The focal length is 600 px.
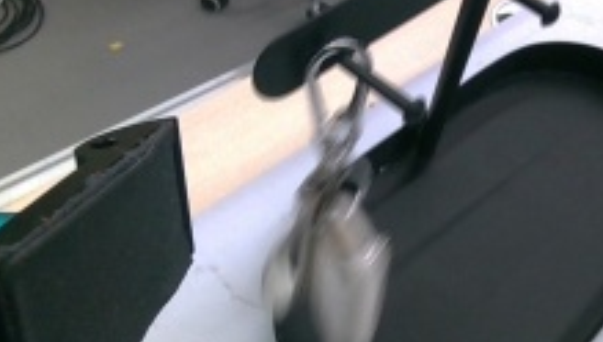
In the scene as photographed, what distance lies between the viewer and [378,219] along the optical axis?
35.3 centimetres

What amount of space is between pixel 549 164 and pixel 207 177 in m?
0.22

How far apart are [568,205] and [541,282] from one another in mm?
56

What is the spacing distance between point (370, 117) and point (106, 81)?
0.97 metres

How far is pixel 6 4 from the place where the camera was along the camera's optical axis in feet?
4.48

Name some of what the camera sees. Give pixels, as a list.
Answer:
- silver keychain [329, 246]

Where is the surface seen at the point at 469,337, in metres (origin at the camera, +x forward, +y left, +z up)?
(0.314, -0.089, -0.088)

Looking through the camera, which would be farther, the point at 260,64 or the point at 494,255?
the point at 494,255

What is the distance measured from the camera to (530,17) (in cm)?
43.8

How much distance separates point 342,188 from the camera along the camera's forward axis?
0.746 ft

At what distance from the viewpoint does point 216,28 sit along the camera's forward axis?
1.32 metres

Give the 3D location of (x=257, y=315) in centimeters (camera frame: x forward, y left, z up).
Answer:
(33.0, 2.1, -7.5)

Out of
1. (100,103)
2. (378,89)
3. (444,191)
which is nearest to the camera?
(378,89)

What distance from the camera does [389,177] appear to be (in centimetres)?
36.3

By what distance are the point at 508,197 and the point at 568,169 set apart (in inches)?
1.88

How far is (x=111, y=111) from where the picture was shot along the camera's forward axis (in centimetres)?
122.2

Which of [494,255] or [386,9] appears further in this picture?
[494,255]

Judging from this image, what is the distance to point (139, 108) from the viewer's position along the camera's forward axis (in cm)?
122.1
